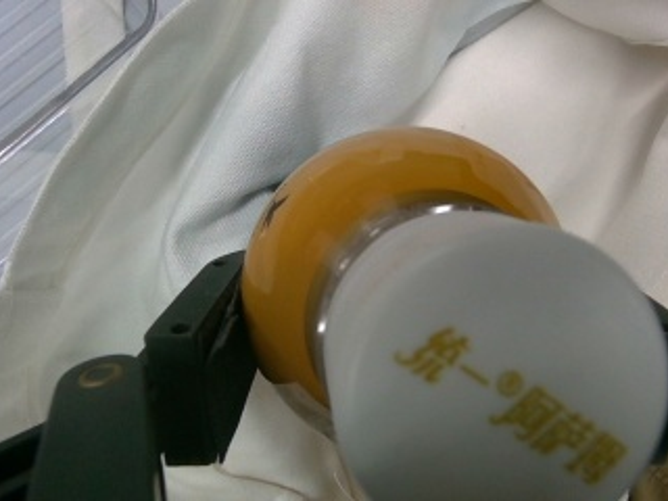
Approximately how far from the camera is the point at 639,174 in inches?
7.68

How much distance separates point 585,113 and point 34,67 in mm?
238

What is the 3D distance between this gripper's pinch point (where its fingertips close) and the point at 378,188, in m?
0.041

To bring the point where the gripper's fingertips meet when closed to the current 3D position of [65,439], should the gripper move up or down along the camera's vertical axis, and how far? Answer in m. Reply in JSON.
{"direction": "down", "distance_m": 0.017}

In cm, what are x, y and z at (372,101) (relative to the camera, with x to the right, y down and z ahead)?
(1.3, -4.8, 14.6)

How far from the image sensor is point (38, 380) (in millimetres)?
139

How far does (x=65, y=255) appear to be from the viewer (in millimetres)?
136

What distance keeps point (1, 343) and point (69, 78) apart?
0.390 ft

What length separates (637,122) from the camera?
0.206 metres

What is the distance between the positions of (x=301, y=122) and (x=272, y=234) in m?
0.062

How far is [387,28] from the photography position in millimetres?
134

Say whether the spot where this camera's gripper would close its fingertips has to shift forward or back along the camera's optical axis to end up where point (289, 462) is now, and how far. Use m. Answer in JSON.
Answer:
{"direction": "forward", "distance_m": 0.046}

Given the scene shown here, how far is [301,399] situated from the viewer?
0.275 ft

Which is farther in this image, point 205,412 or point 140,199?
point 140,199

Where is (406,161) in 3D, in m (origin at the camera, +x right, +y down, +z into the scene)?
(0.013, -0.015, 0.078)

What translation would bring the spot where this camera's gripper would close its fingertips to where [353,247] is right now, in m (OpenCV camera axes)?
(-0.012, -0.007, -0.039)

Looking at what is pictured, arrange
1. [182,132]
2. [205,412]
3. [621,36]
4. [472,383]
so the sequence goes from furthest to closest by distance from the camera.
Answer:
[621,36] > [182,132] > [205,412] > [472,383]

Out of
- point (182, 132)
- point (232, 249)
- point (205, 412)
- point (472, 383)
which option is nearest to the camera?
point (472, 383)

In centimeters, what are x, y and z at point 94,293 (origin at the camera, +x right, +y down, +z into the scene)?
(-8.4, 1.5, 16.2)

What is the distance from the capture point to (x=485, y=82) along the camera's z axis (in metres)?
0.200

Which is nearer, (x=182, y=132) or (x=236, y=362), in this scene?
(x=236, y=362)

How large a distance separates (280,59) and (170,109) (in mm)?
40

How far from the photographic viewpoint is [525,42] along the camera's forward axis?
0.654 feet

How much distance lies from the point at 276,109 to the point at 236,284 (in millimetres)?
57

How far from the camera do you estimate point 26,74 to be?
183 mm

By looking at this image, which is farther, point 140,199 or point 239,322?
point 140,199

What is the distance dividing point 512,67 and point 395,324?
0.191 meters
